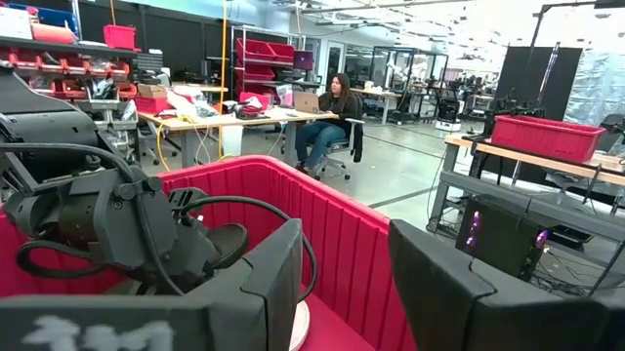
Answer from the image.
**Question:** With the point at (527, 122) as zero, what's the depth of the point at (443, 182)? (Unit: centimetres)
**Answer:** 51 cm

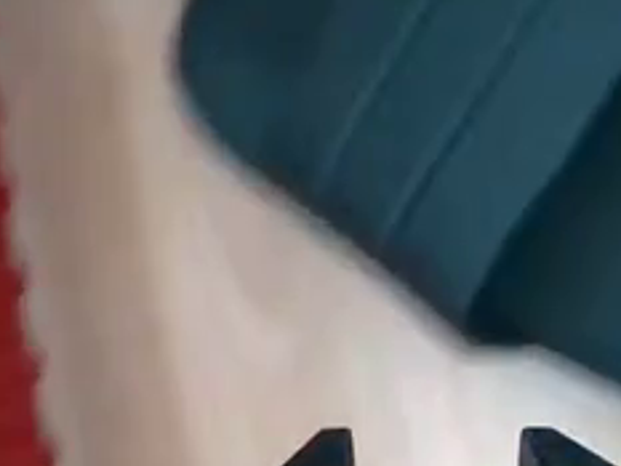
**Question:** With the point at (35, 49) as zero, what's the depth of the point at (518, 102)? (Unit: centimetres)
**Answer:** -14 cm

